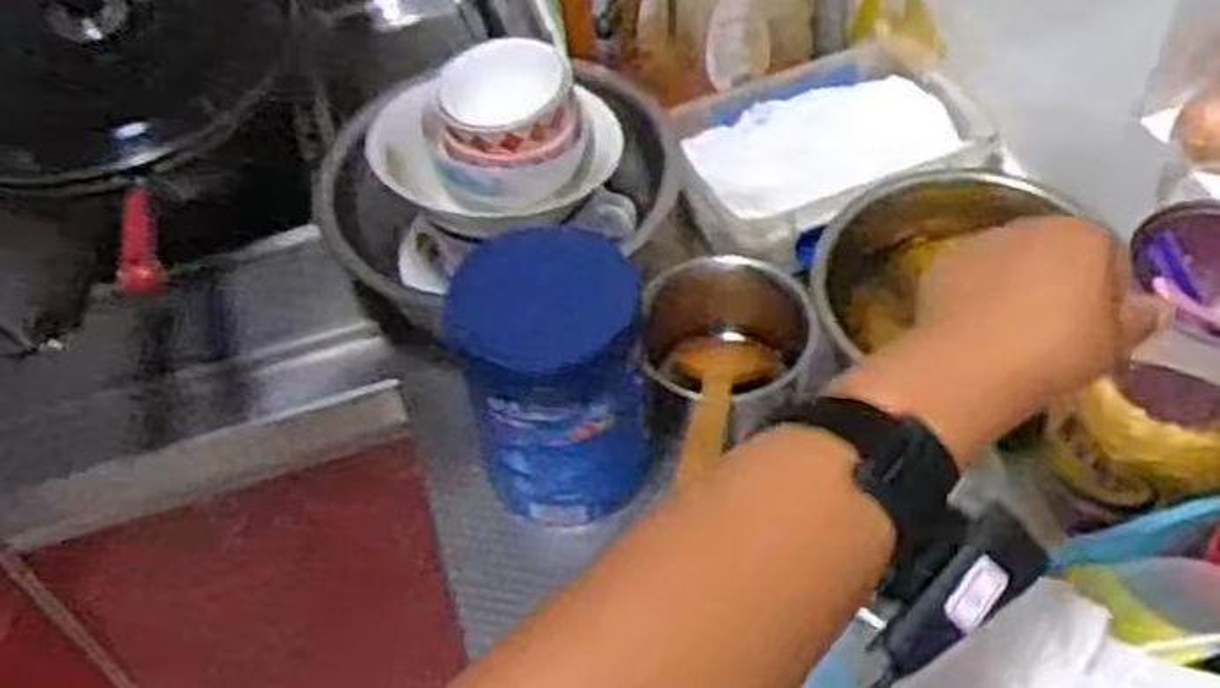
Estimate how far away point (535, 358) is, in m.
0.769
